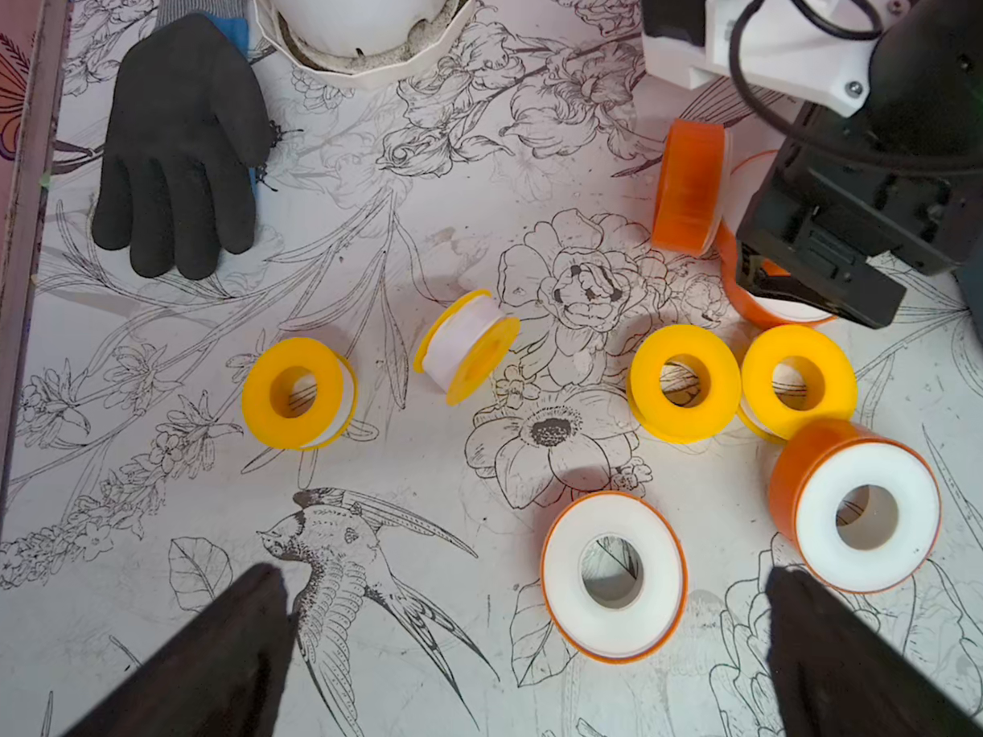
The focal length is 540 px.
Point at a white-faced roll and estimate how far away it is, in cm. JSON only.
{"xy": [565, 572], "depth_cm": 27.0}
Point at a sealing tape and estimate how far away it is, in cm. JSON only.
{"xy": [645, 387], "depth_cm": 29.3}
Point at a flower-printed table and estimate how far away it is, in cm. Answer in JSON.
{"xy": [454, 655], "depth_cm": 28.2}
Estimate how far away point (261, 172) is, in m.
0.376
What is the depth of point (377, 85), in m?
0.385
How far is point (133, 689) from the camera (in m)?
0.068
